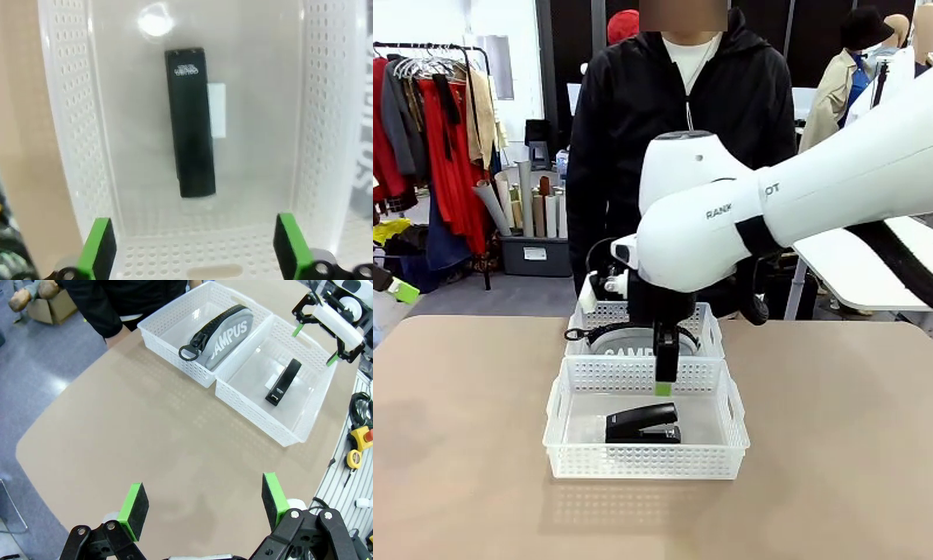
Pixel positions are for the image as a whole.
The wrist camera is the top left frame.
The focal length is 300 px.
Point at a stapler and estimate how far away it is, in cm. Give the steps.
Pixel: (190, 123)
Edges: (184, 49), (198, 196)
Span in the image = sqrt((198 - 184)^2 + (196 - 49)^2) = 148 px
Physical span ≈ 11.2 cm
Depth = focal length * physical span / span in the image = 300 * 11.2 / 148 = 22.7 cm
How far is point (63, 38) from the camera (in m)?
0.190
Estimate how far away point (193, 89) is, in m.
0.216
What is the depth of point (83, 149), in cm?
22.5
